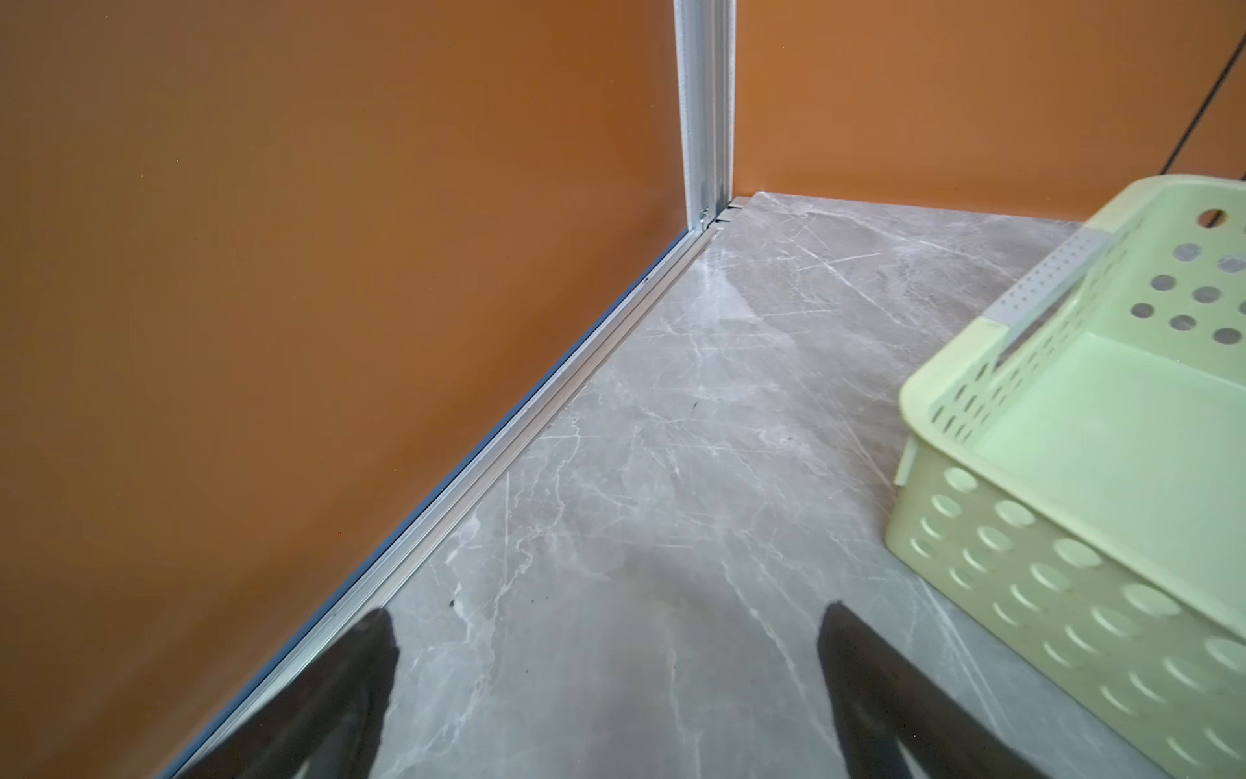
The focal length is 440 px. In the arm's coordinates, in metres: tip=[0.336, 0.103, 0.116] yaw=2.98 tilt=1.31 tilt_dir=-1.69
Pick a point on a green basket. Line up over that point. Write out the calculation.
Green basket: at (1032, 515)
Spot straight below the gripper: (650, 743)
Offset right in the picture ≈ 0.118 m
Offset up in the picture ≈ 0.031 m
Picture right, in the arm's axes = (cos(yaw), sin(yaw)) = (cos(2.98), sin(2.98)) = (-0.987, 0.161)
Picture up, in the arm's axes = (-sin(yaw), cos(yaw)) = (-0.161, -0.987)
Move = offset right × picture right + offset up × picture up = 0.118 × (-0.987, 0.161) + 0.031 × (-0.161, -0.987) = (-0.121, -0.012) m
Target = tip + move = (0.336, 0.103) + (-0.121, -0.012) = (0.215, 0.091) m
Distance to move = √((-0.121)² + (-0.012)²) = 0.122 m
Lined up already (within 0.02 m)? 0.122 ≥ 0.02, so no
